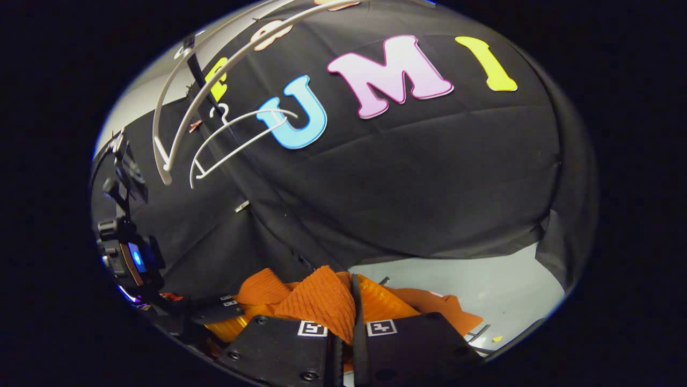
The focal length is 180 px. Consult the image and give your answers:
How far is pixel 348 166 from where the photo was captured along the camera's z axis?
68.3 centimetres

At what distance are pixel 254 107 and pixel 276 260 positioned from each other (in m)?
1.094

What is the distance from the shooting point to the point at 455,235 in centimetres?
74.8

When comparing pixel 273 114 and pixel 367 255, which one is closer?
pixel 273 114

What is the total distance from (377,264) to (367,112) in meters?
1.176

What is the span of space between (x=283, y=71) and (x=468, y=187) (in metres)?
0.898

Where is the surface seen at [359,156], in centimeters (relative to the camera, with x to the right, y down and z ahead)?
(5.8, -17.9, 63.9)

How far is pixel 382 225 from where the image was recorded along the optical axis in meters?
0.861

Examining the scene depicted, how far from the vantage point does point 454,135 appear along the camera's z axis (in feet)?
1.491

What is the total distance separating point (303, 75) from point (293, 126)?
0.806 ft

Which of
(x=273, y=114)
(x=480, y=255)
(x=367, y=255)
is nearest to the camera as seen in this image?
(x=273, y=114)

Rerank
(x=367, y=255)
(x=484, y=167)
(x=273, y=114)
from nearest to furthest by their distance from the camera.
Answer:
(x=484, y=167)
(x=273, y=114)
(x=367, y=255)

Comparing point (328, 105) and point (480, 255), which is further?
point (480, 255)

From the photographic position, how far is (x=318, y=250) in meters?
1.173

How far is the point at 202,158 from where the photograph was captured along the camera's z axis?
0.729 meters

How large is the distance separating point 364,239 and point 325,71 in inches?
38.59

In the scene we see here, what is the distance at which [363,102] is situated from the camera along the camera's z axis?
1.626 feet

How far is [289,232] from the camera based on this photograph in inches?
42.15

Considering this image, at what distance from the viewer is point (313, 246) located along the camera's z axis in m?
1.153

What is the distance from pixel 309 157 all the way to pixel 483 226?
0.923 metres

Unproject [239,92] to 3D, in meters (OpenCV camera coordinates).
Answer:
(-0.492, -0.556, 0.547)

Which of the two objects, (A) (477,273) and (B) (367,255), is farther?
(B) (367,255)

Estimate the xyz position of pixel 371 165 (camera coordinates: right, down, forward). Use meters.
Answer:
(0.104, -0.139, 0.651)
